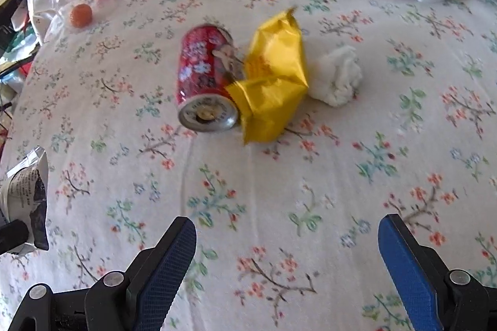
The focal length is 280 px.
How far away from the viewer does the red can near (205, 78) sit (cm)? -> 19.7cm.
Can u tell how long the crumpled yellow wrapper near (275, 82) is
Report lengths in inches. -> 3.5in.
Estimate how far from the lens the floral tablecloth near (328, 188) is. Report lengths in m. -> 0.195m.
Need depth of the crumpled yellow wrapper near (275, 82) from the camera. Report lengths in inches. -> 7.7in.
